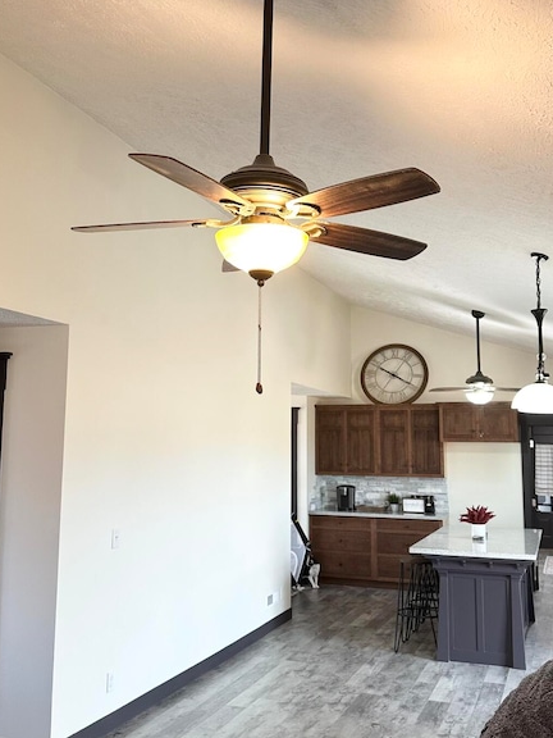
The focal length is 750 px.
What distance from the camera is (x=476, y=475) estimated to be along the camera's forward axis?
9019 millimetres

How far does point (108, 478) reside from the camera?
4.42 meters

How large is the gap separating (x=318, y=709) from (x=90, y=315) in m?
2.88

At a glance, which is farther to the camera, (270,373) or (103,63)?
(270,373)

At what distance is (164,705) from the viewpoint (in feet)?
15.9

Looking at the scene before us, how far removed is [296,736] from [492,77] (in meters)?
3.71

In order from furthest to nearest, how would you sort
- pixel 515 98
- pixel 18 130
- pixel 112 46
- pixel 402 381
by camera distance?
pixel 402 381
pixel 18 130
pixel 112 46
pixel 515 98

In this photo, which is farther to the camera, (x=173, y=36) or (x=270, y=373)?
(x=270, y=373)

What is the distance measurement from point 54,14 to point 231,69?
2.42ft

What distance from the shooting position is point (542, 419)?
892 cm

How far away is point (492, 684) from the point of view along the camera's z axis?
5339 mm

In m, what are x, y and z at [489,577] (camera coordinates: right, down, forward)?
(1.65, 1.61, 5.86)

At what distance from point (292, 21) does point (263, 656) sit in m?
4.96

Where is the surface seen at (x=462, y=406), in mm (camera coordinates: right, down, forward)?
(2178, 439, 8794)

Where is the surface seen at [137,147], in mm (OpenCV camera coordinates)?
(-858, -1364, 4582)

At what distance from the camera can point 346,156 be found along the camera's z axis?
3.64m

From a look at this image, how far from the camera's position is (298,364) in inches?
295

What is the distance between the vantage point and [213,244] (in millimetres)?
5600

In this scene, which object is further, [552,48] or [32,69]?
[32,69]

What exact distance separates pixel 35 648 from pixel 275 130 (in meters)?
2.92

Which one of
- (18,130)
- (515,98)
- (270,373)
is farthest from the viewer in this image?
(270,373)

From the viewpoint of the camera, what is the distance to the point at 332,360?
28.3 ft

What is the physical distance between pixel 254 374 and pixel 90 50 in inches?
141
